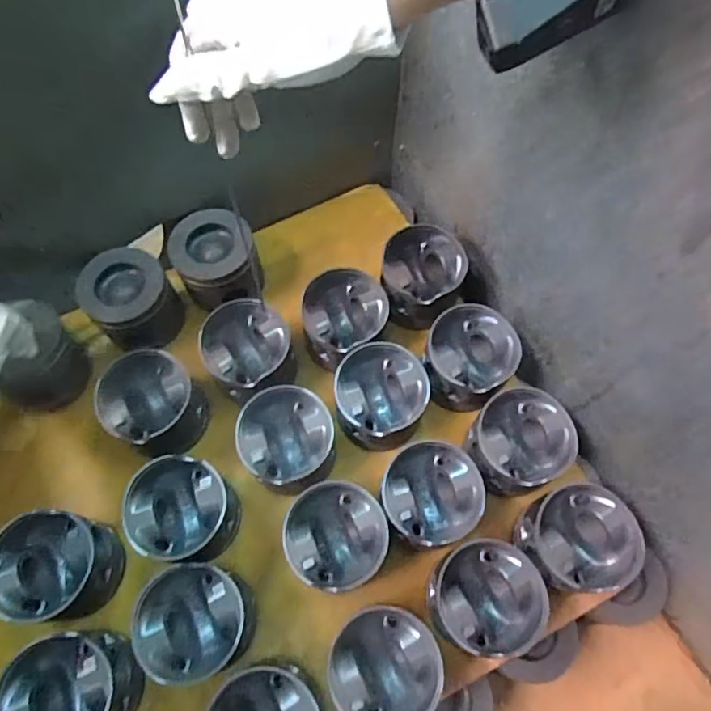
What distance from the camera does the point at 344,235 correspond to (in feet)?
2.162

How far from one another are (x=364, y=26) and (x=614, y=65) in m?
0.174

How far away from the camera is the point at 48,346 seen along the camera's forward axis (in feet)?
1.752

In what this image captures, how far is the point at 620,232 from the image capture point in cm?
39.3

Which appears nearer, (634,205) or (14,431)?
(634,205)

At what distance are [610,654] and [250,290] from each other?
0.551 m

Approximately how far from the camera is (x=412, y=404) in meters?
0.522

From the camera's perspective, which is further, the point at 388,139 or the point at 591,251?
the point at 388,139

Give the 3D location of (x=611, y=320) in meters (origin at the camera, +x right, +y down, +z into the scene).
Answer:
(0.210, -0.028, 0.443)

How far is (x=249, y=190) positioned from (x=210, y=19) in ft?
1.175

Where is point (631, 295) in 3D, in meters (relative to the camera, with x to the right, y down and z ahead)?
(0.209, -0.045, 0.409)

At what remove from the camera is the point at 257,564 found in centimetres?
50.6

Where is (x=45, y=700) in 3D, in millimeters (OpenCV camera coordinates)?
(-251, 279, 423)

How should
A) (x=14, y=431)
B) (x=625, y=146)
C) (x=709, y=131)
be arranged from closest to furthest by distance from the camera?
(x=709, y=131) → (x=625, y=146) → (x=14, y=431)

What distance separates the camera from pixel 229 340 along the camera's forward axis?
567mm

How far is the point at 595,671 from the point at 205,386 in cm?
51.2

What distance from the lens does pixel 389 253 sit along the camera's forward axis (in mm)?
592

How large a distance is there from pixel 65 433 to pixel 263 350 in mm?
223

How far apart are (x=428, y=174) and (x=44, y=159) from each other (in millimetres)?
406

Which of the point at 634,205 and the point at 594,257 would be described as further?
the point at 594,257

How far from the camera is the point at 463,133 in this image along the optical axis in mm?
518

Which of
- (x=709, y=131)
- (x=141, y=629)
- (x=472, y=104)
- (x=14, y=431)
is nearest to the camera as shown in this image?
(x=709, y=131)

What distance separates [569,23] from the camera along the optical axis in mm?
258
